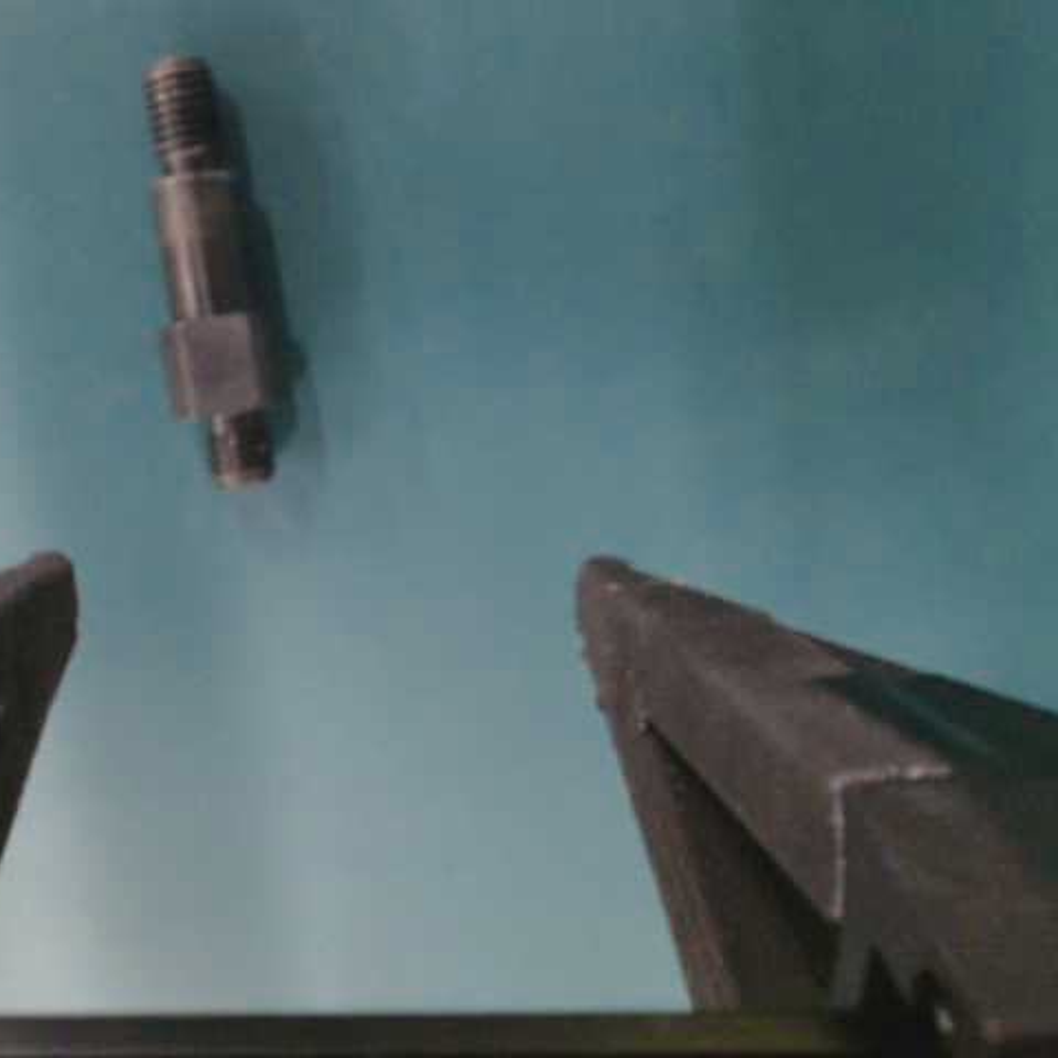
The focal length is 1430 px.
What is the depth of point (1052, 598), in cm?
24.5
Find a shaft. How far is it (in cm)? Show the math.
Position in the image: (212, 274)
Endpoints: (189, 58), (230, 488)
Apparent size = √((230 - 189)² + (488 - 58)²) = 432 px
Real size ≈ 6.6 cm
Distance from the camera = focal length × real size / apparent size = 1430 × 6.6 / 432 = 21.8 cm
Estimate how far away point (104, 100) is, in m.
0.23
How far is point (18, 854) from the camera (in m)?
0.25
